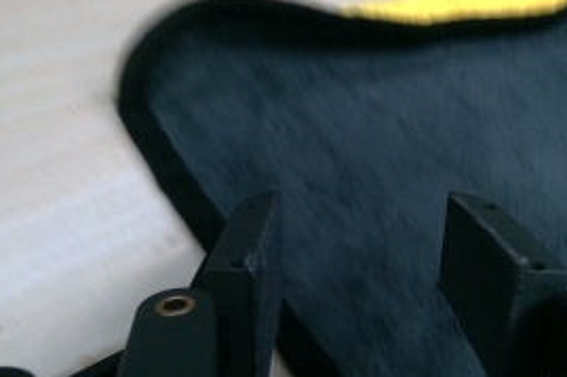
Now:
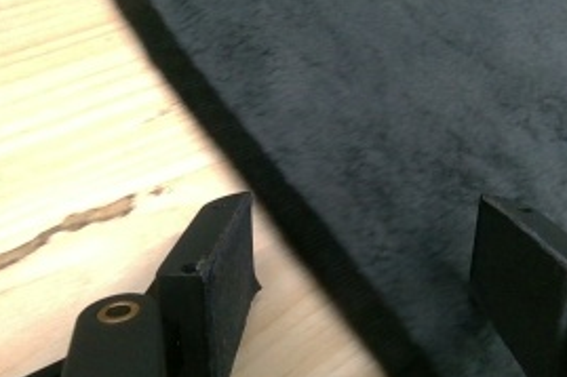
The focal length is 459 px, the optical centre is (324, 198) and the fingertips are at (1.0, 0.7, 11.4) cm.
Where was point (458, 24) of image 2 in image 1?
[448, 140]
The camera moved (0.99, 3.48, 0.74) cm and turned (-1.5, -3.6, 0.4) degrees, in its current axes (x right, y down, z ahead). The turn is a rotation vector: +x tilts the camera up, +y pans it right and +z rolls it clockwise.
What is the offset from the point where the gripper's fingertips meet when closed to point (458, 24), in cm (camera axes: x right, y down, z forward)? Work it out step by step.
Match in image 1: (448, 140)
Lens distortion: small
With the camera's turn undone = (448, 140) rotated by (1.5, 3.6, -0.4) degrees = (480, 126)
Disparity in y = 126 − 24 = 102 px
Pixels from centre = 126 − 198 = -72 px
Depth = (focal length × move down − pixels from centre × move ahead) ÷ disparity = (459 × 3.48 − (-72) × 0.74) ÷ 102 = (1597.32 − (-53.28)) ÷ 102 = 1650.6 ÷ 102 = 16.2 cm
Right of the camera = (x − centre x) × depth ÷ focal length = (458 − 324) × 16.2 ÷ 459 = 4.7 cm
Down from the camera = (y − centre y) × depth ÷ focal length = (24 − 198) × 16.2 ÷ 459 = -6.1 cm
From the fingertips = (right, down, depth) − fingertips = (4.7, -6.1, 16.2) − (1.0, 0.7, 11.4) = (3.7, -6.8, 4.8) cm
Would closing now pinch that exact spot? no
